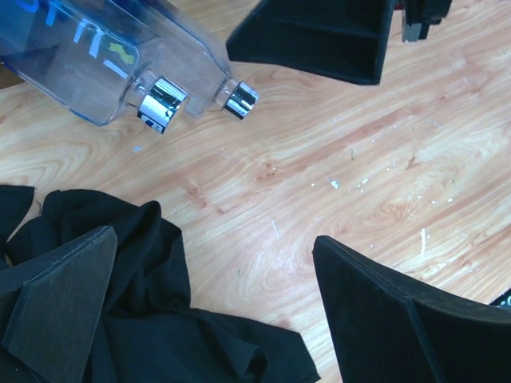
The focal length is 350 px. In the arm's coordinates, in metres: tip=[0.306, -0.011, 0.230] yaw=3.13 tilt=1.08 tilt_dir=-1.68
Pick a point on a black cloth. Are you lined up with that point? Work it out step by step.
Black cloth: at (164, 342)
Spot straight below the gripper: (177, 251)
Offset right in the picture ≈ -0.011 m
Offset up in the picture ≈ -0.075 m
Picture right, in the arm's axes = (cos(yaw), sin(yaw)) = (cos(3.13), sin(3.13)) = (-1.000, 0.012)
Picture up, in the arm's axes = (-sin(yaw), cos(yaw)) = (-0.012, -1.000)
Move = offset right · picture right + offset up · picture up = -0.011 · (-1.000, 0.012) + (-0.075) · (-0.012, -1.000) = (0.012, 0.075) m
Goal = tip + move = (0.306, -0.011) + (0.012, 0.075) = (0.318, 0.064) m
Distance to move = √(0.012² + 0.075²) = 0.076 m
Lined up (within 0.02 m)? 0.076 ≥ 0.02, so no
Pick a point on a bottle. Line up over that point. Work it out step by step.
Bottle: at (117, 56)
Spot straight below the gripper: (177, 251)
Offset right in the picture ≈ -0.052 m
Offset up in the picture ≈ 0.106 m
Picture right, in the arm's axes = (cos(yaw), sin(yaw)) = (cos(3.13), sin(3.13)) = (-1.000, 0.012)
Picture up, in the arm's axes = (-sin(yaw), cos(yaw)) = (-0.012, -1.000)
Move = offset right · picture right + offset up · picture up = -0.052 · (-1.000, 0.012) + 0.106 · (-0.012, -1.000) = (0.051, -0.107) m
Goal = tip + move = (0.306, -0.011) + (0.051, -0.107) = (0.357, -0.118) m
Distance to move = √(0.051² + (-0.107)²) = 0.119 m
Already lined up (within 0.02 m)? 0.119 ≥ 0.02, so no
